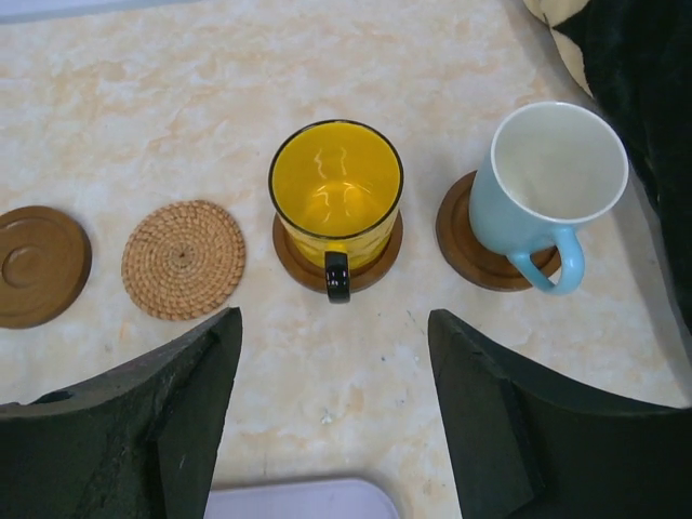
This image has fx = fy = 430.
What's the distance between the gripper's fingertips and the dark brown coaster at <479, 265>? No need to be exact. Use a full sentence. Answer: The Euclidean distance from the gripper fingertips to the dark brown coaster at <479, 265> is 223 mm.
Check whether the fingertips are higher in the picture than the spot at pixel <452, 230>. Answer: No.
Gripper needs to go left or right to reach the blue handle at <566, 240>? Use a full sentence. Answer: In this image, the blue handle at <566, 240> sits on the gripper's right.
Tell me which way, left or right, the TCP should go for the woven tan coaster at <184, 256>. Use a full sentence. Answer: With respect to the fingers, the woven tan coaster at <184, 256> is located on the left.
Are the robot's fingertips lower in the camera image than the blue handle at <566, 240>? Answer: Yes.
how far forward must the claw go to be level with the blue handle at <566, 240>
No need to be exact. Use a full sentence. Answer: Ignoring sideways offset, the blue handle at <566, 240> is ahead of the fingertips along the gripper's axis by 87 mm.
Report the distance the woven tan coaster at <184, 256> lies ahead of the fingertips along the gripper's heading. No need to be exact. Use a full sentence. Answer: The axial distance from the jaws to the woven tan coaster at <184, 256> is 156 mm.
